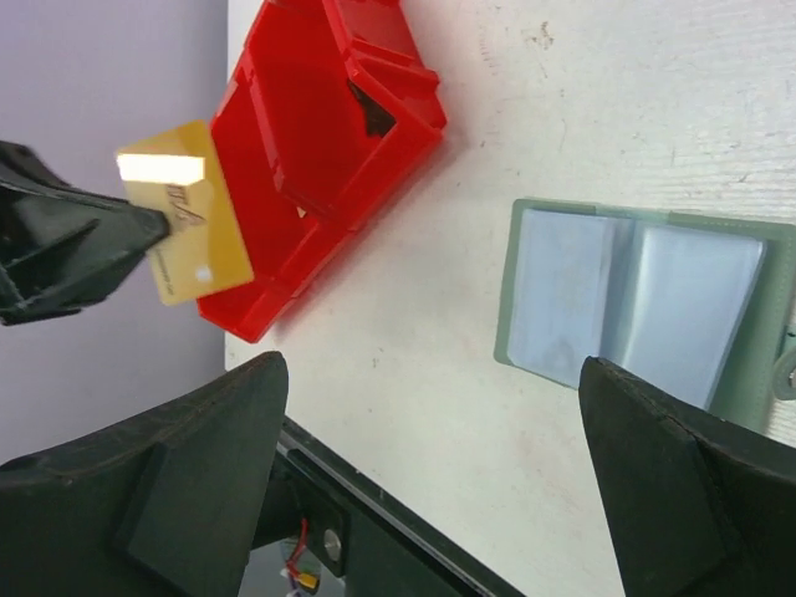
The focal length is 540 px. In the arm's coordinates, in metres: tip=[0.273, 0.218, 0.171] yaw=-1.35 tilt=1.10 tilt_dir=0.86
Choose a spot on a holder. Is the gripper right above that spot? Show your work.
Holder: at (559, 299)
Where the gripper would land: (699, 320)
Error right in the picture ≈ -0.075 m
Error up in the picture ≈ 0.007 m
Picture right, in the arm's axes = (cos(yaw), sin(yaw)) = (cos(-1.35), sin(-1.35)) = (0.219, -0.976)
Picture up, in the arm's axes = (-sin(yaw), cos(yaw)) = (0.976, 0.219)
Move = error right · picture right + error up · picture up = -0.075 · (0.219, -0.976) + 0.007 · (0.976, 0.219) = (-0.010, 0.075) m
Target = tip + move = (0.273, 0.218) + (-0.010, 0.075) = (0.263, 0.293) m
Distance to move = √((-0.010)² + 0.075²) = 0.076 m
Lined up (within 0.02 m)? 0.076 ≥ 0.02, so no
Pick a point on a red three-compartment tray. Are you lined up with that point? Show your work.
Red three-compartment tray: at (330, 137)
Where the gripper would land: (699, 320)
Error right in the picture ≈ -0.289 m
Error up in the picture ≈ 0.128 m
Picture right, in the arm's axes = (cos(yaw), sin(yaw)) = (cos(-1.35), sin(-1.35)) = (0.219, -0.976)
Picture up, in the arm's axes = (-sin(yaw), cos(yaw)) = (0.976, 0.219)
Move = error right · picture right + error up · picture up = -0.289 · (0.219, -0.976) + 0.128 · (0.976, 0.219) = (0.062, 0.310) m
Target = tip + move = (0.273, 0.218) + (0.062, 0.310) = (0.335, 0.528) m
Distance to move = √(0.062² + 0.310²) = 0.316 m
Lined up (within 0.02 m)? 0.316 ≥ 0.02, so no
